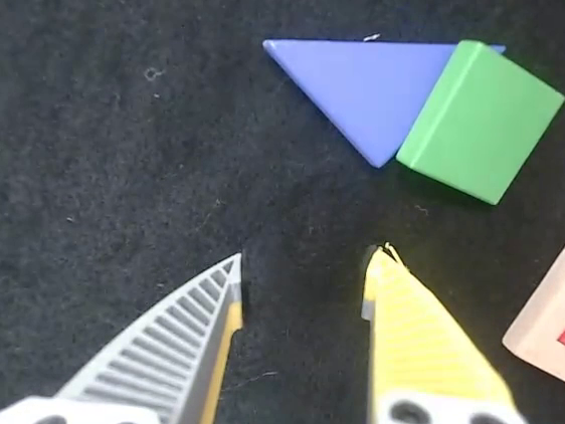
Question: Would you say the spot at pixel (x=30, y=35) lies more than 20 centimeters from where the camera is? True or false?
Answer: false

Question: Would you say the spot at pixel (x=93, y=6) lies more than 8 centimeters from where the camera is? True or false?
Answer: true

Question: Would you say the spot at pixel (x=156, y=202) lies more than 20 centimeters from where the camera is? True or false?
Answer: false

